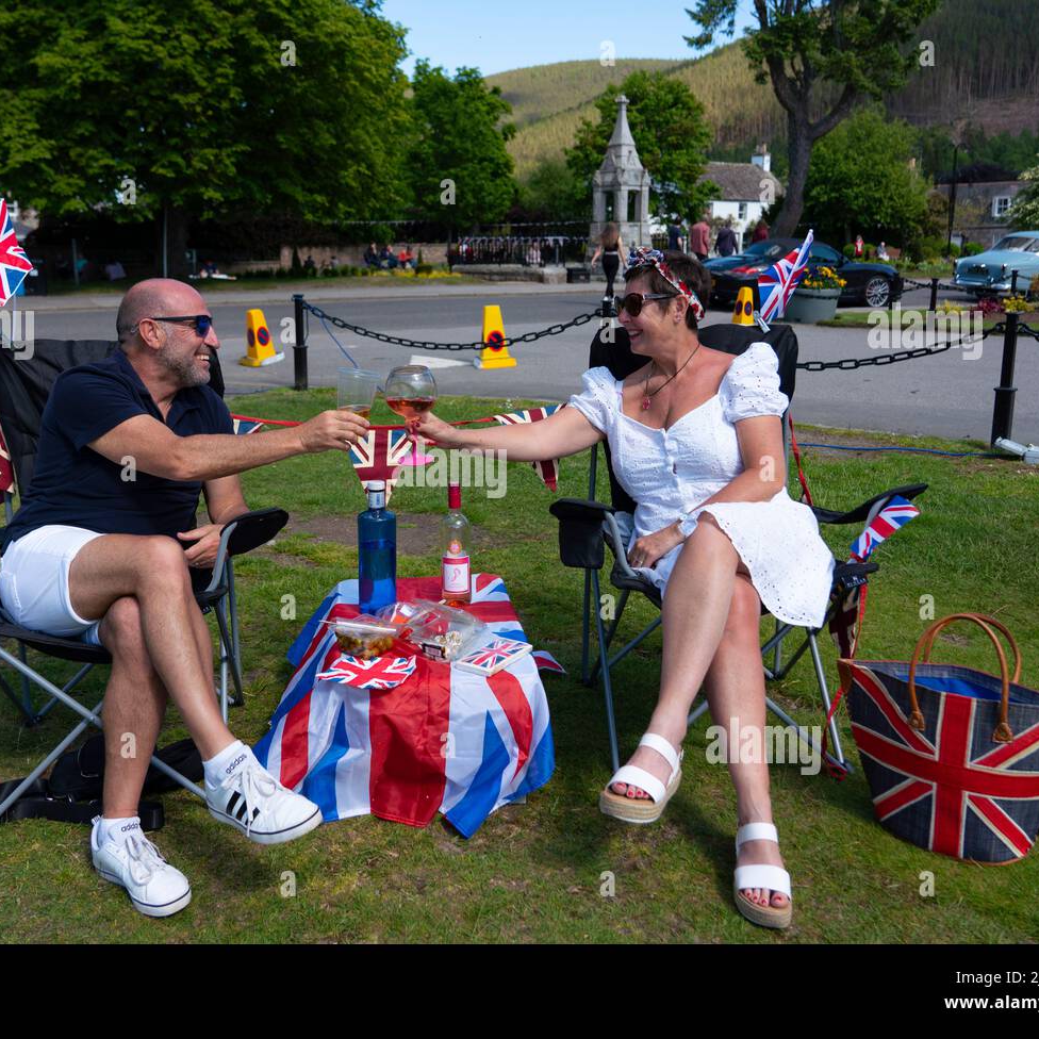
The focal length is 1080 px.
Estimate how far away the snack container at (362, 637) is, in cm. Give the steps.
Opposite edges: (332, 625), (394, 644)
Real span ≈ 20.8 cm
Span in pixels = √((394 − 332)² + (644 − 625)²) = 65 px
Depth = focal length × real span ÷ span in pixels = 1080 × 20.8 ÷ 65 = 345.6 cm
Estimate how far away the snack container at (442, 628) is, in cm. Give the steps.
Opposite edges: (418, 606), (486, 642)
Real span ≈ 25.6 cm
Span in pixels = √((486 − 418)² + (642 − 606)²) = 77 px
Depth = focal length × real span ÷ span in pixels = 1080 × 25.6 ÷ 77 = 359.1 cm
